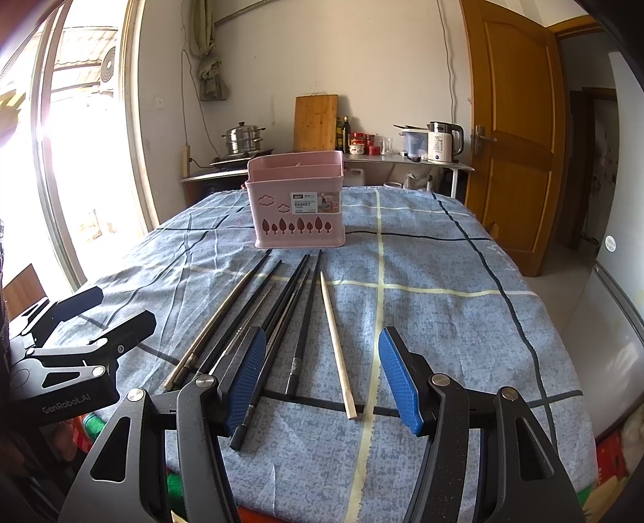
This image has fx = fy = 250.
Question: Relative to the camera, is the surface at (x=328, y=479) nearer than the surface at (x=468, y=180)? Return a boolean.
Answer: true

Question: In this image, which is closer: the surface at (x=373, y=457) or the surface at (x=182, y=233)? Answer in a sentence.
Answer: The surface at (x=373, y=457) is closer to the camera.

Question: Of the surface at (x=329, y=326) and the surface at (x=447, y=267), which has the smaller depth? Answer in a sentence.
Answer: I'd say the surface at (x=329, y=326).

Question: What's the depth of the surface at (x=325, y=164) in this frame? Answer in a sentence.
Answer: The depth is 0.401 metres.

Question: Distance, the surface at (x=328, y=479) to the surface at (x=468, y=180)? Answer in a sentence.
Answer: I get 1.556 metres.

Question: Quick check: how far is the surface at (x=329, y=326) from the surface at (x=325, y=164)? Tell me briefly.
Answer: approx 0.289 metres

